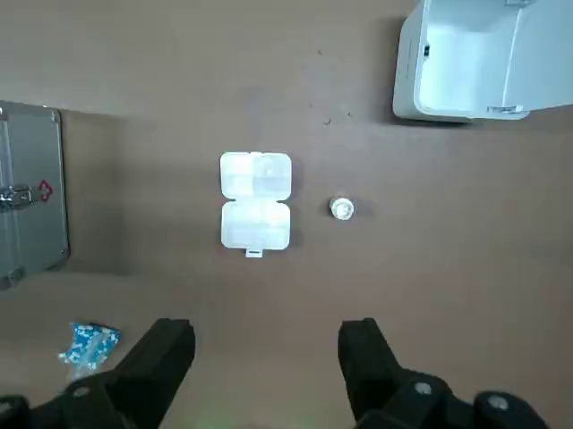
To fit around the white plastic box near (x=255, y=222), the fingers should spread 9.4 centimetres.
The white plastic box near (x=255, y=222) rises 2.5 centimetres from the tabletop.
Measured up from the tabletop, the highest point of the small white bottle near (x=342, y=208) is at 4.8 centimetres.
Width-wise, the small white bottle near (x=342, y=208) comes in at 3.6 centimetres.
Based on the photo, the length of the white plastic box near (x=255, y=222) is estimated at 16.2 centimetres.
